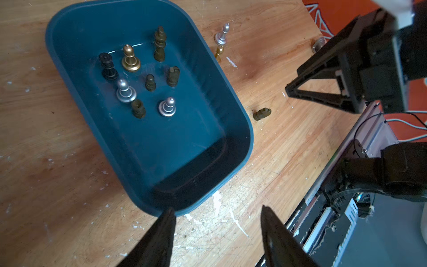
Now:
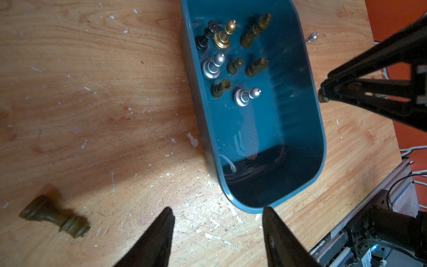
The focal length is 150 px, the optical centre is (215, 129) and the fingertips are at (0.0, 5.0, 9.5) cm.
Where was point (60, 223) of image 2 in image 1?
out of view
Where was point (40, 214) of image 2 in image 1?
out of view
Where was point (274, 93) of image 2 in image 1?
[202, 92]
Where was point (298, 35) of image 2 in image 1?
[196, 35]
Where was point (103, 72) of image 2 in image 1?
[13, 135]
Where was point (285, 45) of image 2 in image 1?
[192, 47]
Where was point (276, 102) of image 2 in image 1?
[207, 100]
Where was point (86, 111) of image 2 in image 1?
[3, 177]
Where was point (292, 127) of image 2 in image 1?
[225, 117]
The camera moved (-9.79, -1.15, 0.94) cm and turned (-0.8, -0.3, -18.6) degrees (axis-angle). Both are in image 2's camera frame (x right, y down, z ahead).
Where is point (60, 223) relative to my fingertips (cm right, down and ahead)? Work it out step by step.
Same point in image 1: out of view, so can't triangulate
Depth by eye ≈ 12.9 cm
Right of the camera ≈ -13.5 cm
Down from the camera ≈ 7.6 cm
From the fingertips = (right, down, depth) − fingertips = (-13.5, 7.6, 12.9) − (0.0, 5.0, 9.5) = (-13.5, 2.6, 3.4) cm
Between the fingers? no
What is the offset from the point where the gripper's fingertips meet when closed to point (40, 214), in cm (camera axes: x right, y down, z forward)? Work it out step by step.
Same point in image 1: out of view, so can't triangulate
Depth by eye ≈ 12.2 cm
Right of the camera ≈ -14.3 cm
Down from the camera ≈ 6.5 cm
From the fingertips = (right, down, depth) − fingertips = (-14.3, 6.5, 12.2) − (0.0, 5.0, 9.5) = (-14.3, 1.5, 2.7) cm
Between the fingers? no
